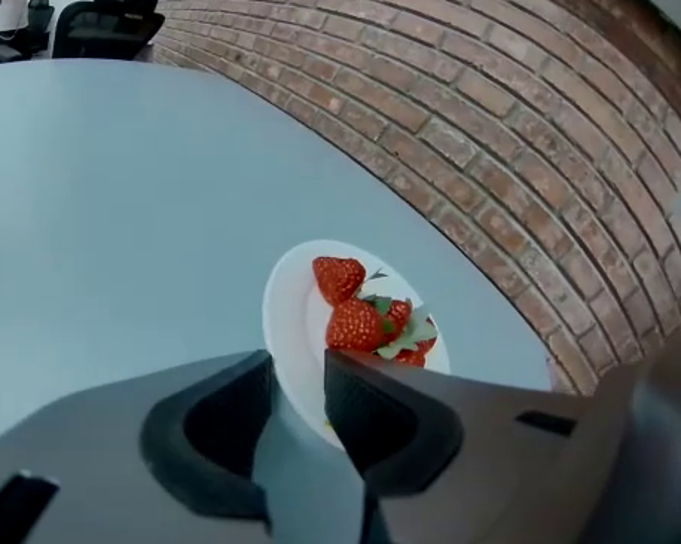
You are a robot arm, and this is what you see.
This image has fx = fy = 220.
Can you tell me whether the surface at 253,295 or the surface at 318,192 is closer to the camera?
The surface at 253,295.

Which of these is closer to the viewer: the surface at 225,225 or the surface at 238,124?
The surface at 225,225.

How far is it from the surface at 278,49 over to the surface at 226,54? A rough figure will do.
~27 cm.

Is the surface at 278,49 more distant from the camera than 100 cm? (yes/no)
No.

Is the surface at 109,289 at a shallower depth than the surface at 226,54? (yes/no)
Yes.

